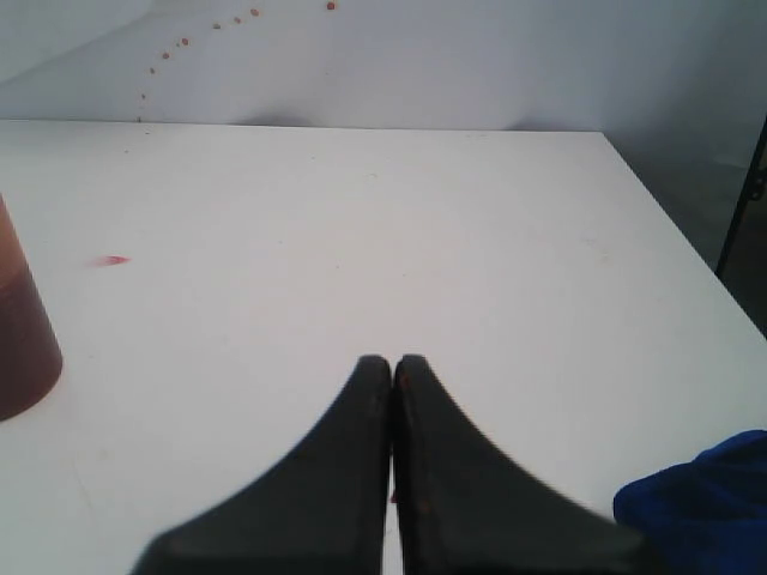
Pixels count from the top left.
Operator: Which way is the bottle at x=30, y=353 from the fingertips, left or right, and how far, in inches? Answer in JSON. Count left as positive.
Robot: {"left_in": 8.1}
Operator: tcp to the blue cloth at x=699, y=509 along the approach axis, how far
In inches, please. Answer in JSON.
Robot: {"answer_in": 5.0}
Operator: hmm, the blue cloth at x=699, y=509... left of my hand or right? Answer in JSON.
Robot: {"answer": "right"}
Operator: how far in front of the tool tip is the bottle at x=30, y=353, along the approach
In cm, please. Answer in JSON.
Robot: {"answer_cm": 21.2}
